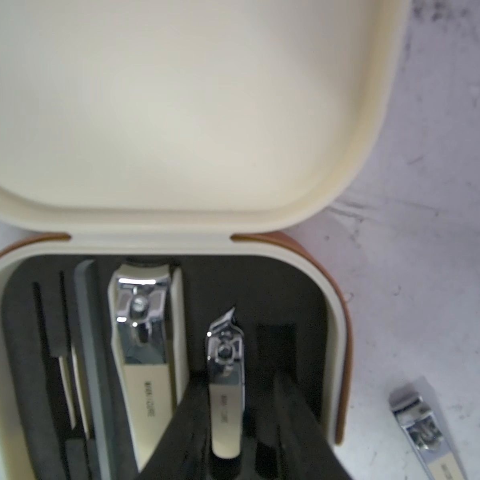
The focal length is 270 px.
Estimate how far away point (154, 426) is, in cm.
8.4
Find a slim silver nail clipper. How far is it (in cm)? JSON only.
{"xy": [413, 414], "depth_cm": 10.1}
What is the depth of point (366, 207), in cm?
8.8
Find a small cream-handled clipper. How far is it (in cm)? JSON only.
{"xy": [224, 335], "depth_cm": 8.1}
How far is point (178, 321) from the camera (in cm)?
7.6
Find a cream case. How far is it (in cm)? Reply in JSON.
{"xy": [138, 127], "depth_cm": 6.1}
